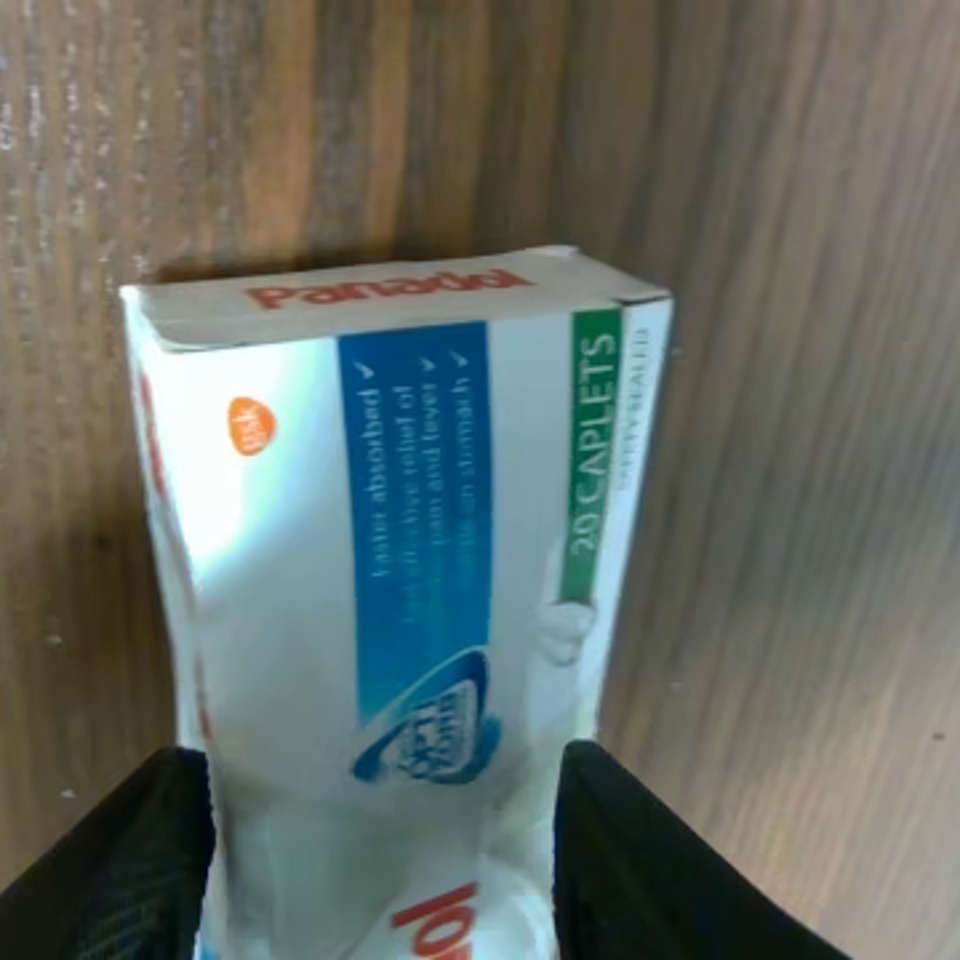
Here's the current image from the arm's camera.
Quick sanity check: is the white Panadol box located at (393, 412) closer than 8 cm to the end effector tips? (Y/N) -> Y
